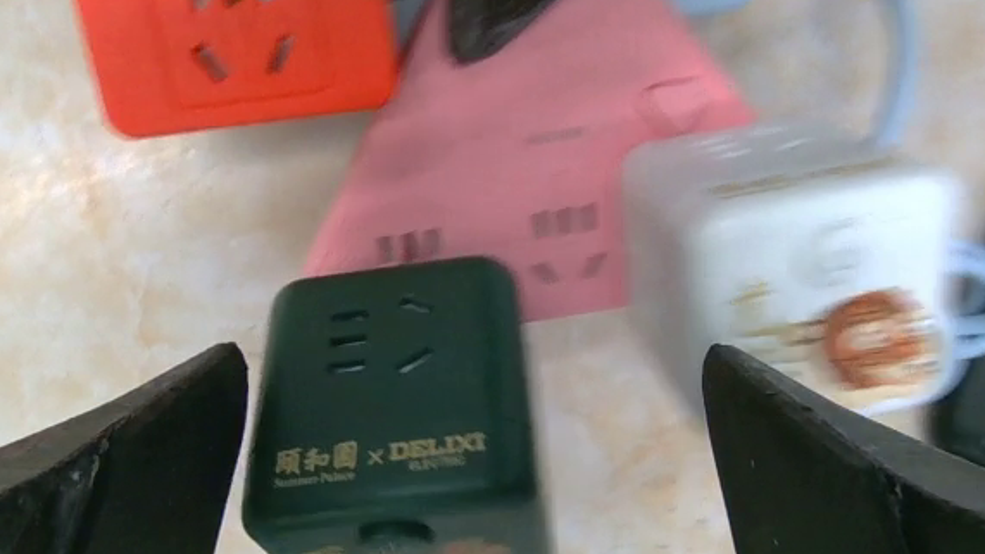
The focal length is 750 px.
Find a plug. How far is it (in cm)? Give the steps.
Position in the image: (392, 501)
Edge pixels: (250, 452), (530, 415)
Size in the image = sqrt((530 - 250)**2 + (452 - 415)**2) = 282 px
Real size ~ 5.5 cm
Distance = focal length * real size / size in the image = 750 * 5.5 / 282 = 14.6 cm
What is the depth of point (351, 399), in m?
0.151
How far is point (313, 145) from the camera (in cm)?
23.6
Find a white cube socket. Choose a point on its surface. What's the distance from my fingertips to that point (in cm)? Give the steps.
Where the fingertips would meet: at (477, 358), depth ~ 14.9 cm
White cube socket: at (789, 225), depth ~ 14.3 cm
Ahead = object depth - fingertip depth = 14.3 - 14.9 = -0.6 cm
Right of the fingertips ~ 6.0 cm
Down from the fingertips ~ -2.6 cm
Total distance = sqrt(ahead**2 + right**2 + down**2) = sqrt((-0.6)**2 + 6.0**2 + (-2.6)**2) = 6.6 cm
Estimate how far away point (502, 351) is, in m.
0.157
